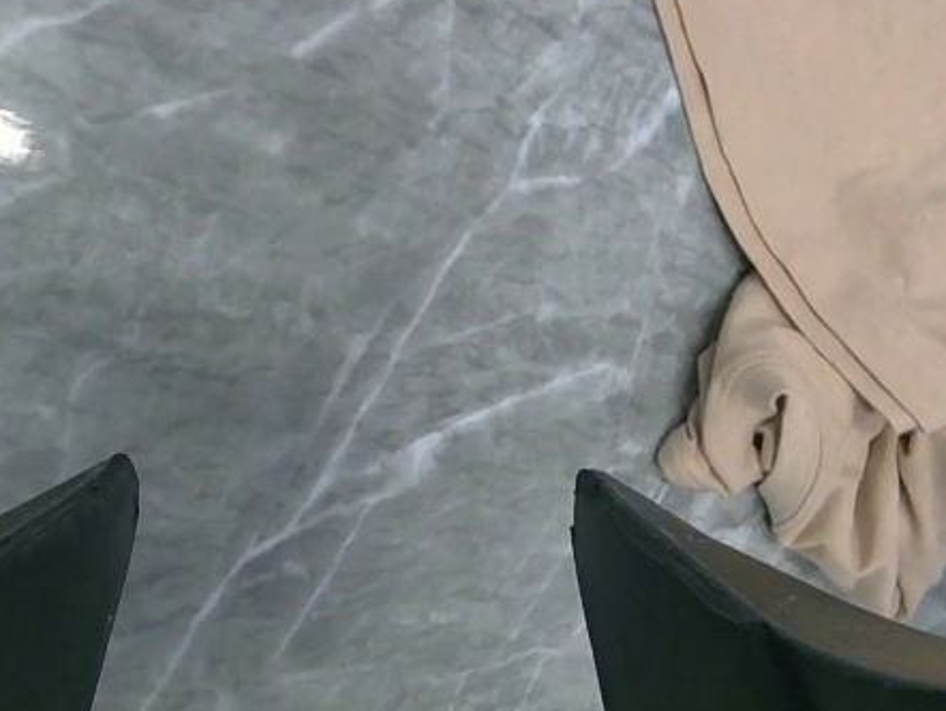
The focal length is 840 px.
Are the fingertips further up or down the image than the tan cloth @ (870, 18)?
Down.
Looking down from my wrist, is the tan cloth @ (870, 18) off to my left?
No.
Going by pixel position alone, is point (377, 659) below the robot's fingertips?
Yes.
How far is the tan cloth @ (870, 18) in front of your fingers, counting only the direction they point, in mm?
253
